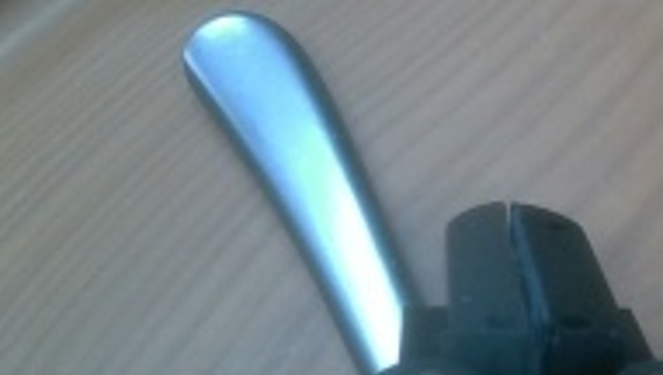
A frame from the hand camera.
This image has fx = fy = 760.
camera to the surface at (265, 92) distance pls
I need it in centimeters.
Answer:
10.8 cm.
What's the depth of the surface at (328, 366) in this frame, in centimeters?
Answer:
11.1 cm.
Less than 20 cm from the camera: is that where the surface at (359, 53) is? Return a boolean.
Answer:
True
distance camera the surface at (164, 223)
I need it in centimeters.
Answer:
12.4 cm.
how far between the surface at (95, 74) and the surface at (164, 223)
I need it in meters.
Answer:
0.031 m.
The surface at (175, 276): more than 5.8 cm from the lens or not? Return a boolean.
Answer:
True
